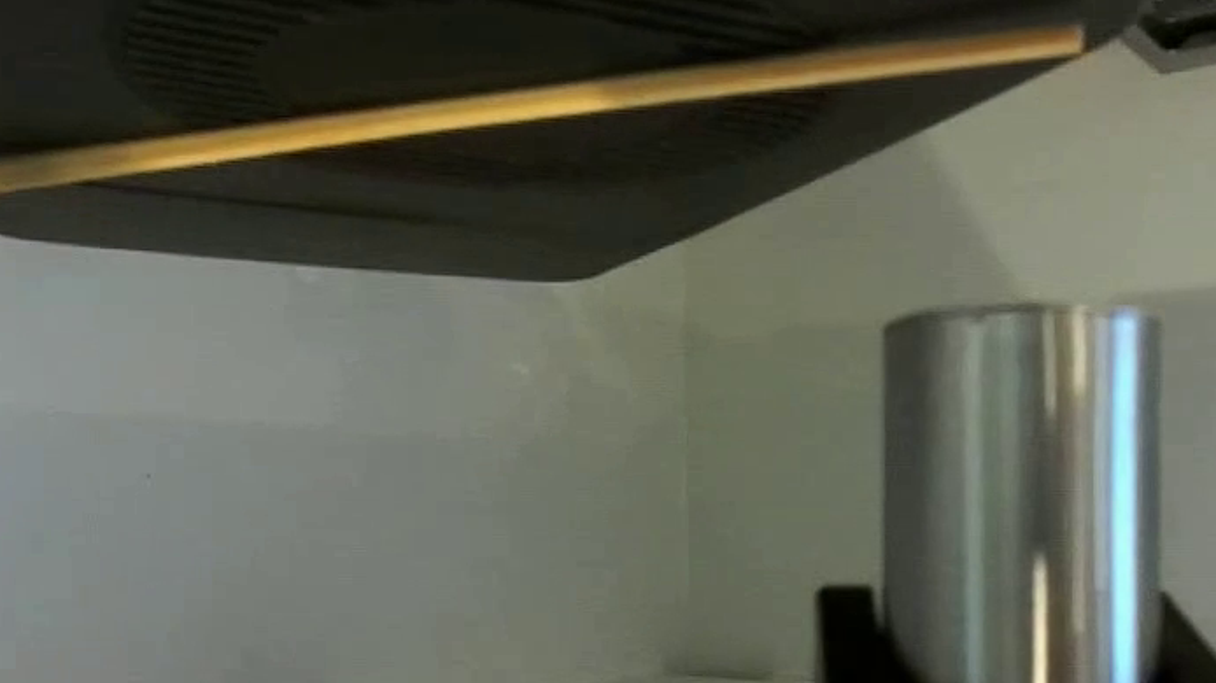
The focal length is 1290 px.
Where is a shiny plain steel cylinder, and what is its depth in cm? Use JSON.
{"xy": [1020, 463], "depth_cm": 13.0}
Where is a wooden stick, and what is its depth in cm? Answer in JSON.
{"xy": [465, 116], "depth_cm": 21.4}
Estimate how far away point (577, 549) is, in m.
0.77
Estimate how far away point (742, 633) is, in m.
0.84
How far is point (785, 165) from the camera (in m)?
0.26
